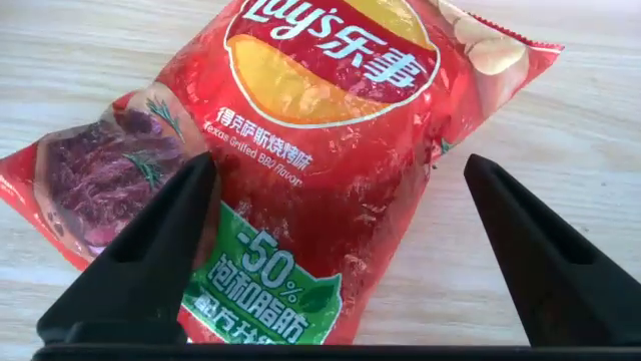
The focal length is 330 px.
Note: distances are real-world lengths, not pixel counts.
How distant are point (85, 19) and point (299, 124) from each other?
22.8cm

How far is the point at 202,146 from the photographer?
11.7cm

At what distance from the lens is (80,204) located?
11.6cm

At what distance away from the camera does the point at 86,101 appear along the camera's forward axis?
19.9cm

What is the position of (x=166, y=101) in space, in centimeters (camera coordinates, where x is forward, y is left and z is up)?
(12.9, 6.0, 3.2)

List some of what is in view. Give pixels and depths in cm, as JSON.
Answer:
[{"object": "chip bag", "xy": [321, 150], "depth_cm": 10.8}]

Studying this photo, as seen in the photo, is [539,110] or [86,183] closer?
[86,183]

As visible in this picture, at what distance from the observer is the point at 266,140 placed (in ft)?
0.363

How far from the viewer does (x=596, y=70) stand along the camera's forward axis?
24.2cm

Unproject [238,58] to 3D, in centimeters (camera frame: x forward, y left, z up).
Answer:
(12.1, 3.0, 4.6)

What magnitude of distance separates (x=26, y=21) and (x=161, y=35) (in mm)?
95

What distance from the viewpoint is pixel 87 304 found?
0.066m

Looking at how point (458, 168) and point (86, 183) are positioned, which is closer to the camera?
point (86, 183)

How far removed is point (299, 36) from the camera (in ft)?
0.395

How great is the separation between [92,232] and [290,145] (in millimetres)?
74

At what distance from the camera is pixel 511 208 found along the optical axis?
0.094 m

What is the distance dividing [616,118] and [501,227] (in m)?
0.201

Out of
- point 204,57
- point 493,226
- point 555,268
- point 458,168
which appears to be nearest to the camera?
point 555,268
